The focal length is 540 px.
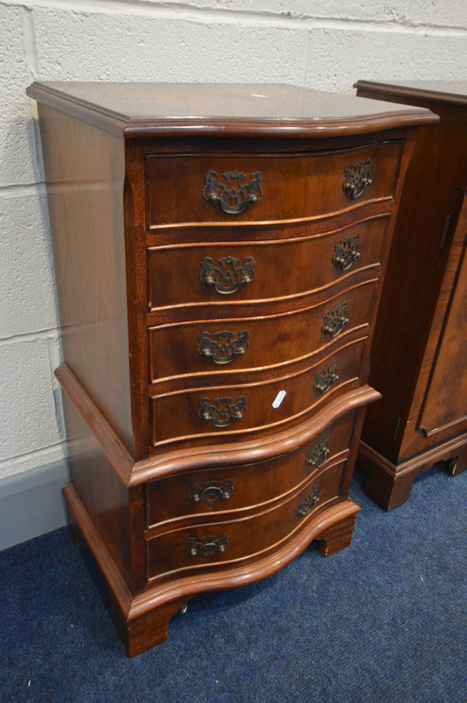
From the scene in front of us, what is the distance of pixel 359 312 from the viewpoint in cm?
112

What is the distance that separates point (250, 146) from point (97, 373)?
0.53 meters

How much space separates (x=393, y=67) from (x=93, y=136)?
3.61ft

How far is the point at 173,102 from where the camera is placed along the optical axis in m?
0.84

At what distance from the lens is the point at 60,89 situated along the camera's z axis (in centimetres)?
92

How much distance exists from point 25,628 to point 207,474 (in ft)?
1.95

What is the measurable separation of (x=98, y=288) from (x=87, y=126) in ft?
0.86

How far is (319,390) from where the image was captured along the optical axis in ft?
3.60

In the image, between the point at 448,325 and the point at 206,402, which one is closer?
the point at 206,402

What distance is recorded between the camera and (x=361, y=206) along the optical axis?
96cm

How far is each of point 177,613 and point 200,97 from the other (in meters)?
1.10

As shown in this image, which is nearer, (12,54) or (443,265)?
(12,54)

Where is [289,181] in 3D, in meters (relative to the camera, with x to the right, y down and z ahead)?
(0.08, -0.25, 0.81)

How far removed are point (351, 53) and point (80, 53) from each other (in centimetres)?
74

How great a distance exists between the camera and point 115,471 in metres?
1.02

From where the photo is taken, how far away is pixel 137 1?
3.51ft

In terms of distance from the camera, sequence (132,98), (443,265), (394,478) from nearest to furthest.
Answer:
(132,98), (443,265), (394,478)

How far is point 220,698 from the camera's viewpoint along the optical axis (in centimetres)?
110

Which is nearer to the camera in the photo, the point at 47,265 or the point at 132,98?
the point at 132,98

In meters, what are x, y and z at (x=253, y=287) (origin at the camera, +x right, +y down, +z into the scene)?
(0.03, -0.10, 0.87)

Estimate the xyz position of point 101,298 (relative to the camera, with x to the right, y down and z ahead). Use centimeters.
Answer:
(-23, -9, 93)

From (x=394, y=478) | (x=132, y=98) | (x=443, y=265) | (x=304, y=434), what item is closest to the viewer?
(x=132, y=98)

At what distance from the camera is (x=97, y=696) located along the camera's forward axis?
1089 millimetres
